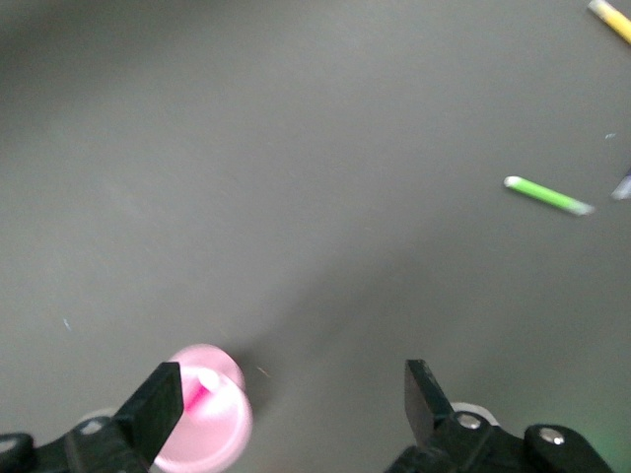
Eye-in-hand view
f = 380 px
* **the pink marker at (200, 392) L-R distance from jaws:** 0.118 m to the left.
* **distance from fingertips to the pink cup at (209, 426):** 0.293 m.
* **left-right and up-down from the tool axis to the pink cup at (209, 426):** 0.106 m to the left and 0.155 m down.
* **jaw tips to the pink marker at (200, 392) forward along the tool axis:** 0.238 m.
